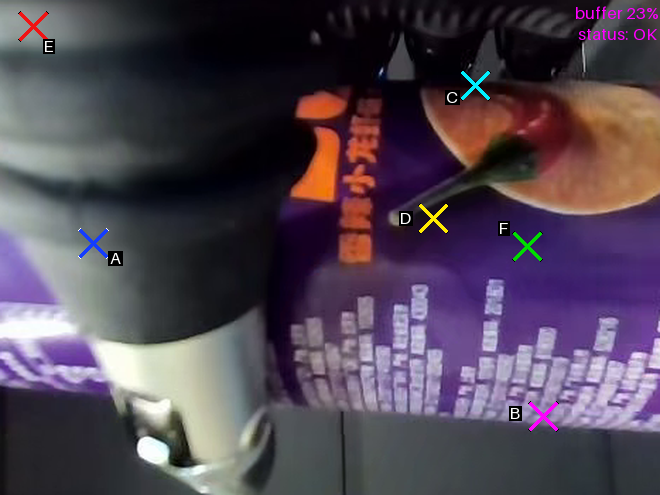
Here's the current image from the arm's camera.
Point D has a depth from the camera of 2.9 inches.
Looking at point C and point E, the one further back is point C.
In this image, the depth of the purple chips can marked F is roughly 2.8 inches.
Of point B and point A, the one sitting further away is point B.
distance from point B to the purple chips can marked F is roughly 1.4 inches
